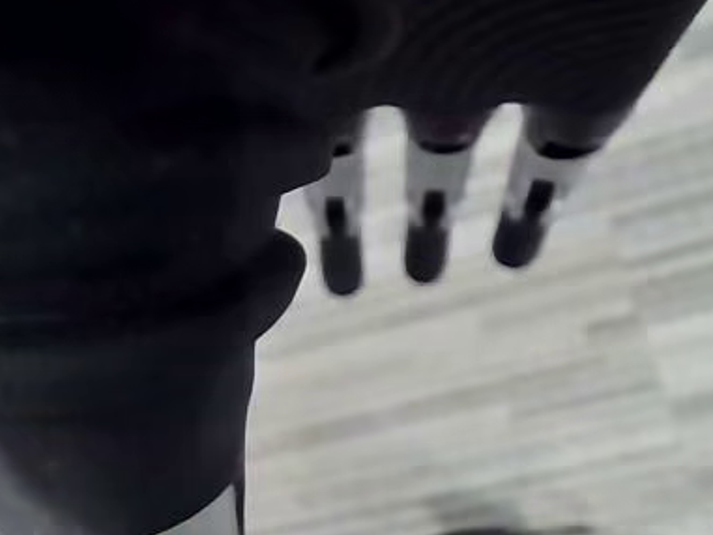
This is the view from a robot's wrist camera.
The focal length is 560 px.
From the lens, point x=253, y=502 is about 0.621 meters away.
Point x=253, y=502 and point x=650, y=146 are 0.590 meters apart.
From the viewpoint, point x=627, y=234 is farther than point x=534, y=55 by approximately 0.517 meters.
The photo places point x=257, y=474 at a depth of 0.630 meters.
